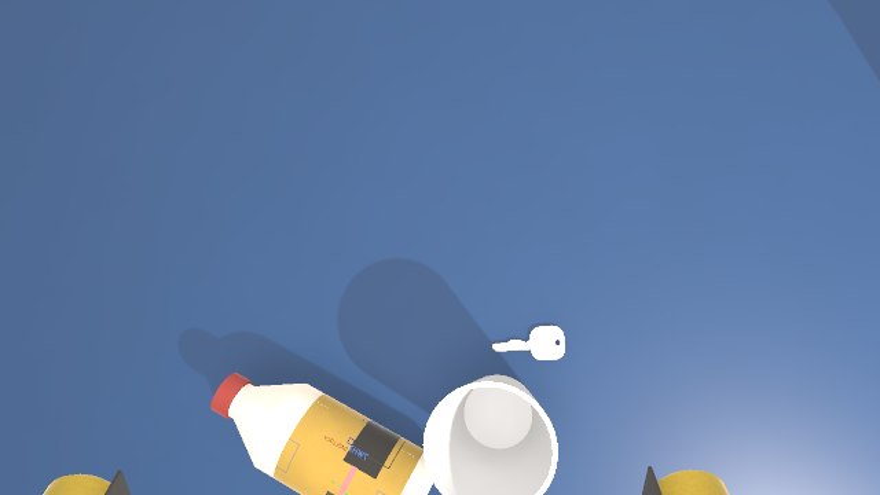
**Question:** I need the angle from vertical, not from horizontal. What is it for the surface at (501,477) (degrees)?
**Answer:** 8

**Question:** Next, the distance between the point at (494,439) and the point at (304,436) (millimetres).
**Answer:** 134

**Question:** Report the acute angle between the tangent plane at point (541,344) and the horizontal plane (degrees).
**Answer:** 0

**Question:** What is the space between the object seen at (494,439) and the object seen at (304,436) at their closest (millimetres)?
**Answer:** 13

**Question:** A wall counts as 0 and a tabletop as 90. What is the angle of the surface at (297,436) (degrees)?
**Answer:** 69

